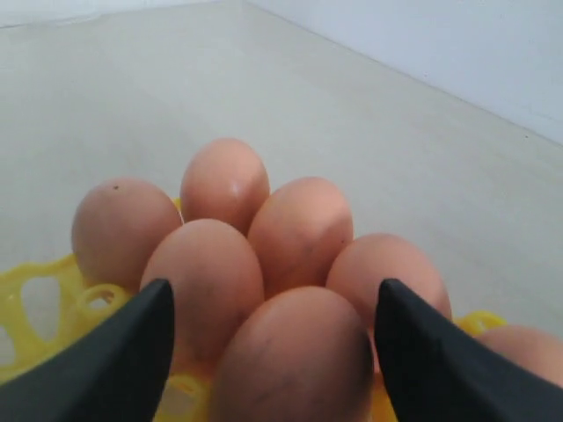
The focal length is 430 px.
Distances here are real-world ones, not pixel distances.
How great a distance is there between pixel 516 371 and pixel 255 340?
5.7cm

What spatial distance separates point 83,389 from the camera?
0.221 feet

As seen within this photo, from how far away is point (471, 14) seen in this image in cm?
38.7

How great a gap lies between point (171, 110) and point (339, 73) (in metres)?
0.193

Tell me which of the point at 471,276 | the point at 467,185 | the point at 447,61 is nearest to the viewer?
the point at 471,276

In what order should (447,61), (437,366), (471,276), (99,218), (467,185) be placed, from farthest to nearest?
(447,61) → (467,185) → (471,276) → (99,218) → (437,366)

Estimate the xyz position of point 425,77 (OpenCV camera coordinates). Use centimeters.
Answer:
(15.0, -11.9, 45.1)

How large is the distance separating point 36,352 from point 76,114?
0.250 metres

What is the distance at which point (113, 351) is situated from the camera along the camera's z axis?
3.13 inches

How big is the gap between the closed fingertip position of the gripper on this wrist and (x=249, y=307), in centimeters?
2.0

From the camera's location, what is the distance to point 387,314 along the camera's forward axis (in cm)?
10.9

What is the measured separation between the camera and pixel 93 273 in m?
0.166

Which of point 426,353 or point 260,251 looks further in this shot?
point 260,251

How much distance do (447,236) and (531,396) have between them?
203 millimetres

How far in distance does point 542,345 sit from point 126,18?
661mm

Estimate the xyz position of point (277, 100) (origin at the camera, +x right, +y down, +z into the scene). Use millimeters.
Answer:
(-2, -88, 413)

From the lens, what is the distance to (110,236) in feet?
0.528

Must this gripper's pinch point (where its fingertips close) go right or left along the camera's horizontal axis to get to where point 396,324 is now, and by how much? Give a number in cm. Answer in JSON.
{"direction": "right", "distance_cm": 2.8}

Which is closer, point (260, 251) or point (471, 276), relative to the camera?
point (260, 251)

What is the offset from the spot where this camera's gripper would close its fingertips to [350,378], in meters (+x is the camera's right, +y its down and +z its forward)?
(0.017, 0.012, -0.017)

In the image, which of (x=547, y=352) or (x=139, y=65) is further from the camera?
(x=139, y=65)

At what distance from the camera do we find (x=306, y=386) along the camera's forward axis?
0.322 ft

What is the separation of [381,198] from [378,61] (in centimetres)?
26.8

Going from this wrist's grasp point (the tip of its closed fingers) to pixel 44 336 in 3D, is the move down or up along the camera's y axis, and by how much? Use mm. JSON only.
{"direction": "down", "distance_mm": 31}

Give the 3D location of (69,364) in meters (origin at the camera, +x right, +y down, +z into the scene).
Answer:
(-0.036, 0.029, 0.075)

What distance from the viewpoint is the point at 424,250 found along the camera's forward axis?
0.818 feet

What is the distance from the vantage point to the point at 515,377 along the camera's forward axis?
0.073 metres
